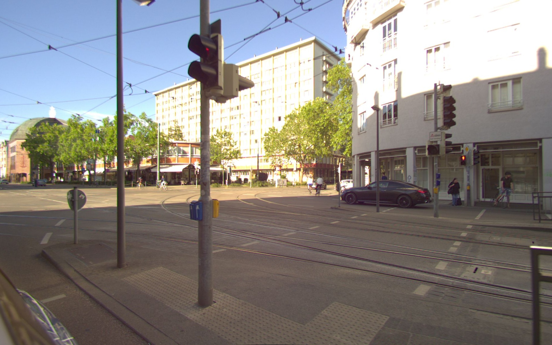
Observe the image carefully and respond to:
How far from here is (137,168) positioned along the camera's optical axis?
166 ft

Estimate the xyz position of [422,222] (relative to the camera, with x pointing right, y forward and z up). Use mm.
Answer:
(5358, 10198, -1782)

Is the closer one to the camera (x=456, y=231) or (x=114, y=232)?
(x=456, y=231)

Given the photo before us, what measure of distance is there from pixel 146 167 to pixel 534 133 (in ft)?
191

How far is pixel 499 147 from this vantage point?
17587mm

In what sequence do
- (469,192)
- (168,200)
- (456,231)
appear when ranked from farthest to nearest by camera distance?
1. (168,200)
2. (469,192)
3. (456,231)

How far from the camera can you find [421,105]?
17721 millimetres

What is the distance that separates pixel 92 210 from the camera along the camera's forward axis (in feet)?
63.6

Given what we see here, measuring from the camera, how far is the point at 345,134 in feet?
117

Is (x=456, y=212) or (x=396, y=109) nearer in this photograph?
(x=456, y=212)

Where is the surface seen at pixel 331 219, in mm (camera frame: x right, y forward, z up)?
(2422, 11554, -1884)

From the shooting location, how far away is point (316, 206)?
18.2 meters

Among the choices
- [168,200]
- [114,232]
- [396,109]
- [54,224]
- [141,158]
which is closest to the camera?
[114,232]

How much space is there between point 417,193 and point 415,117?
5913 millimetres

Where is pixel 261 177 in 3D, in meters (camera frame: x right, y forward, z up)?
(-2.47, 70.02, -1.45)

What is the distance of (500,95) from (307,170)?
58.5 meters

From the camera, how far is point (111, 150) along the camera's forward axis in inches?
2219

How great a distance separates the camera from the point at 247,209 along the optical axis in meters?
17.0

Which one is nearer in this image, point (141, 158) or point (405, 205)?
point (405, 205)

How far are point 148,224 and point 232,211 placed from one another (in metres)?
5.32

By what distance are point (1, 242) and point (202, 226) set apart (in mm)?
6016

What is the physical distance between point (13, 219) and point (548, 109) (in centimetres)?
2790

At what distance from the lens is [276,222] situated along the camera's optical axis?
1105 centimetres
